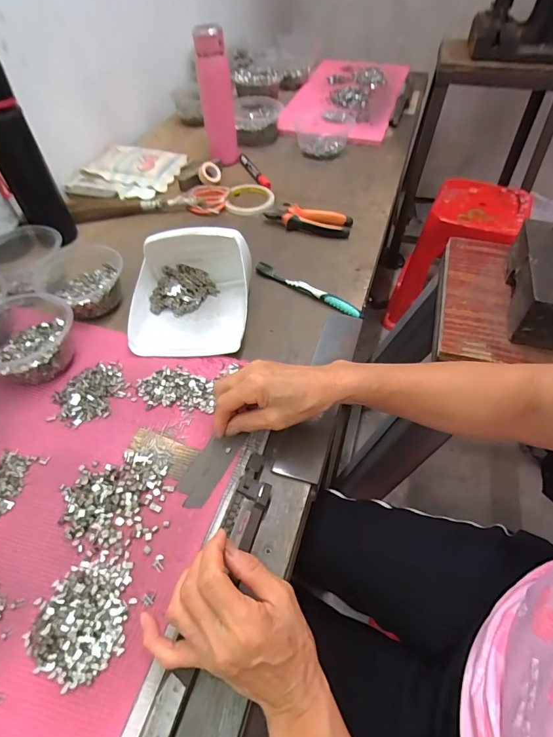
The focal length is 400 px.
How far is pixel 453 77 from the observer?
4.007ft

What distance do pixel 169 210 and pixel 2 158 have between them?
251mm

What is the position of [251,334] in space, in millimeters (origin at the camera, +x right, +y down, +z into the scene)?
(-33, -45, 529)

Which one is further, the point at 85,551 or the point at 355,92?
the point at 355,92

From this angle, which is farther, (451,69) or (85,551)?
(451,69)

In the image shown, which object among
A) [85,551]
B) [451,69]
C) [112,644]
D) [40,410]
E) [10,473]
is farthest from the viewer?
[451,69]

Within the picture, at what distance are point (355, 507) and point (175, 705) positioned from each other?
0.310m

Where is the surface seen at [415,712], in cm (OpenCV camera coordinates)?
(14.7, 36.1, 41.3)

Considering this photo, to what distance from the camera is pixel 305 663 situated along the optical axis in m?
0.286

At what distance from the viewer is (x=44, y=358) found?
1.479 ft

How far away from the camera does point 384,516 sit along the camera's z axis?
0.521m

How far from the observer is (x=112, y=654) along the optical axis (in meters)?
0.310

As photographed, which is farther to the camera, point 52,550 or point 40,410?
point 40,410

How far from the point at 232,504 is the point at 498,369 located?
0.294 meters

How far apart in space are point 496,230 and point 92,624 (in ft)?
4.293

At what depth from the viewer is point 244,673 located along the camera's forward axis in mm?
267

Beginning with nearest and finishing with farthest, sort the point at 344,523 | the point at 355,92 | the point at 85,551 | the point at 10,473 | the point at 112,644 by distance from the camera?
the point at 112,644, the point at 85,551, the point at 10,473, the point at 344,523, the point at 355,92

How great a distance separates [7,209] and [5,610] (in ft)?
1.805

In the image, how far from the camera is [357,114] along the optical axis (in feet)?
3.258

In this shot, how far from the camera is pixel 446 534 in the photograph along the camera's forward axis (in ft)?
1.634

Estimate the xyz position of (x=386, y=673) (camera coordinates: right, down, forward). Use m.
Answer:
(0.127, 0.352, 0.454)

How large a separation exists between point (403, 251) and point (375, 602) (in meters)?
1.516

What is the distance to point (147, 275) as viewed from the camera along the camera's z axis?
1.831ft
